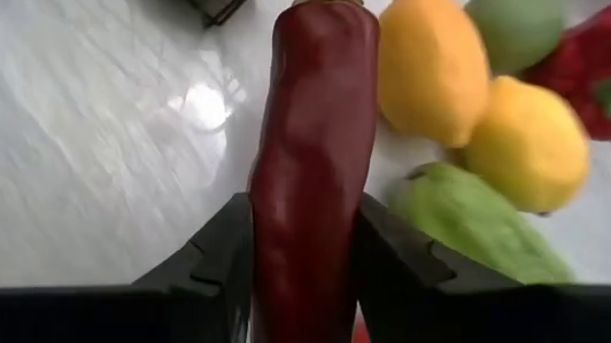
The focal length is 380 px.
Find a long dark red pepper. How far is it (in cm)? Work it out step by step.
Location: (309, 174)
Opposite edges: (253, 169), (364, 182)
Span in the image = √((364 - 253)² + (182 - 169)²) = 112 px
Actual span ≈ 2.7 cm
Depth = focal length × actual span / span in the image = 380 × 2.7 / 112 = 9.2 cm
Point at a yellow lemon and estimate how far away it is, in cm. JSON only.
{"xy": [434, 65], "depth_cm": 16.1}
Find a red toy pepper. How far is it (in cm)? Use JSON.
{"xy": [582, 71], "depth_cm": 20.5}
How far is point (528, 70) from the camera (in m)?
0.226
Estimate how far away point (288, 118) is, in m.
0.093
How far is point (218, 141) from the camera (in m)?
0.187
